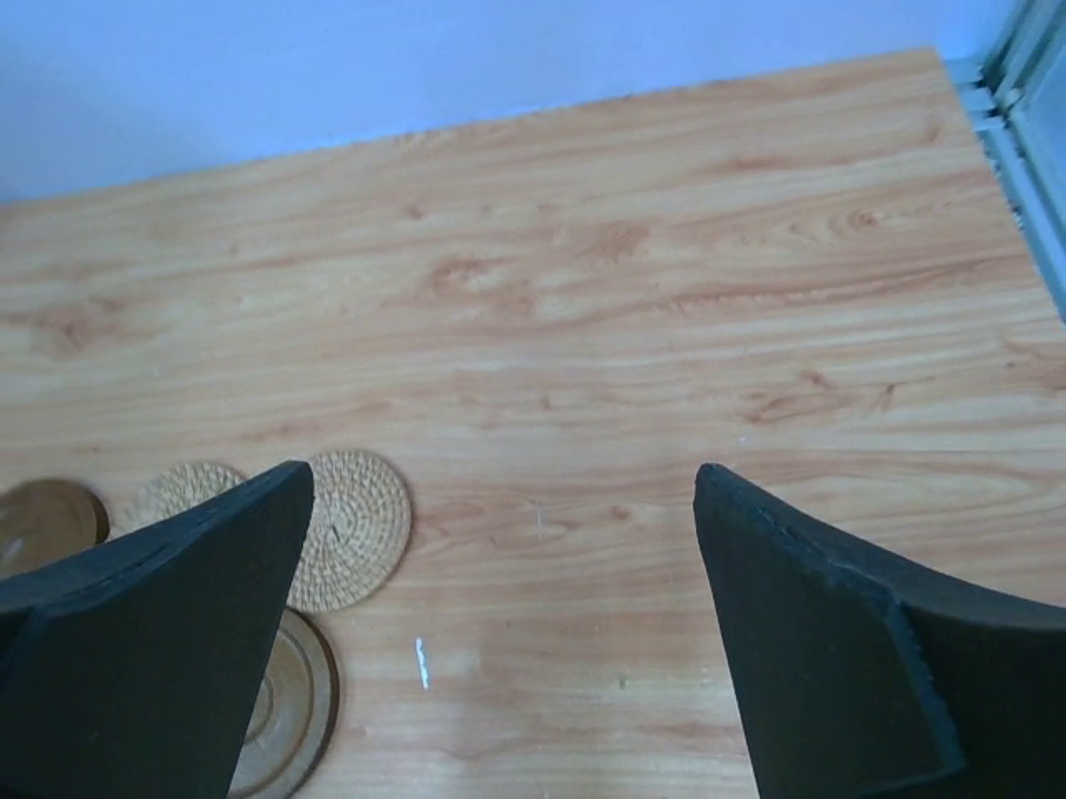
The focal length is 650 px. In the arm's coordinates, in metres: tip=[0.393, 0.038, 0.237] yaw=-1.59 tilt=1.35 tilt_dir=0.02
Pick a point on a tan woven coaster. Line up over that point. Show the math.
Tan woven coaster: at (360, 516)
Where the gripper would land: (586, 624)
Error right in the image ≈ -0.133 m
Error up in the image ≈ 0.063 m
Image right, in the arm's axes = (cos(yaw), sin(yaw)) = (cos(-1.59), sin(-1.59)) = (-0.019, -1.000)
Image up, in the arm's axes = (-sin(yaw), cos(yaw)) = (1.000, -0.019)
Move = error right × image right + error up × image up = -0.133 × (-0.019, -1.000) + 0.063 × (1.000, -0.019) = (0.066, 0.132) m
Goal = tip + move = (0.393, 0.038) + (0.066, 0.132) = (0.459, 0.170) m
Length of the move = √(0.066² + 0.132²) = 0.148 m
Lined up to begin with (within 0.02 m)? 0.148 ≥ 0.02, so no
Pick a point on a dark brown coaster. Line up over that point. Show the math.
Dark brown coaster: at (54, 520)
Where the gripper would land: (586, 624)
Error right in the image ≈ -0.347 m
Error up in the image ≈ 0.069 m
Image right, in the arm's axes = (cos(yaw), sin(yaw)) = (cos(-1.59), sin(-1.59)) = (-0.019, -1.000)
Image up, in the arm's axes = (-sin(yaw), cos(yaw)) = (1.000, -0.019)
Move = error right × image right + error up × image up = -0.347 × (-0.019, -1.000) + 0.069 × (1.000, -0.019) = (0.076, 0.346) m
Goal = tip + move = (0.393, 0.038) + (0.076, 0.346) = (0.469, 0.384) m
Length of the move = √(0.076² + 0.346²) = 0.354 m
Lined up to begin with (within 0.02 m)? 0.354 ≥ 0.02, so no
